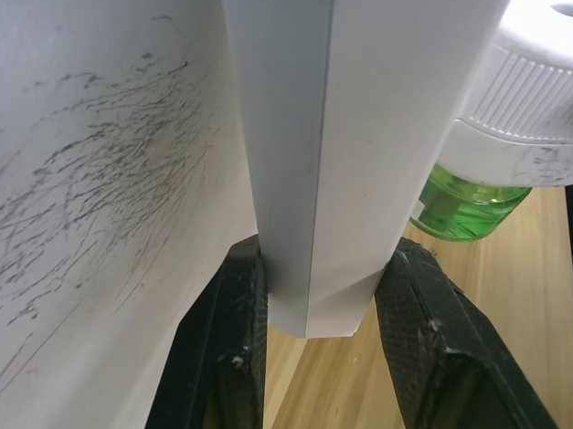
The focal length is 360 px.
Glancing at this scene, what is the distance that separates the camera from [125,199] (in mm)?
88

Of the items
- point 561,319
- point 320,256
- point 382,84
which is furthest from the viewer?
point 561,319

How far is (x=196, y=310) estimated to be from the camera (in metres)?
0.07

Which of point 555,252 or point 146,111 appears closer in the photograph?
point 146,111

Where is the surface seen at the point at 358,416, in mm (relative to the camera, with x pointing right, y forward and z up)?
(51, 253, -142)

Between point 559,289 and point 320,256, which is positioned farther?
point 559,289

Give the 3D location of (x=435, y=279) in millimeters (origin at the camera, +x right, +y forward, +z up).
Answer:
(29, 70, -13)

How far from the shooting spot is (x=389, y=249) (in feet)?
0.24

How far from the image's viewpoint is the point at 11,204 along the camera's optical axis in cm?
6.2

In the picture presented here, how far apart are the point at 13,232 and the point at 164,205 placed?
0.04 meters

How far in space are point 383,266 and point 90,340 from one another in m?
0.08

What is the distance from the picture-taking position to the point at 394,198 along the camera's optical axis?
0.06 meters

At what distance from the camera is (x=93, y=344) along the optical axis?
10.0 centimetres

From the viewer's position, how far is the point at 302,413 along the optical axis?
0.825 feet

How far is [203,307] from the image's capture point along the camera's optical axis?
6.7cm

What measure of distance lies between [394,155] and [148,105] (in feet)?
0.18

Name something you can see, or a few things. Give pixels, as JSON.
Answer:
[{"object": "green liquid bottle", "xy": [462, 207]}]
